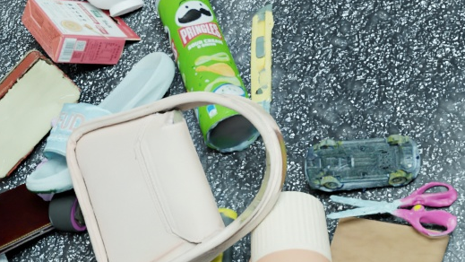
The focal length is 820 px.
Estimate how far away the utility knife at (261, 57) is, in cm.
102.1
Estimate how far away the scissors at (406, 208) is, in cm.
84.5
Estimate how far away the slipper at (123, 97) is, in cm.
102.2
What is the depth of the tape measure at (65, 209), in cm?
103.4
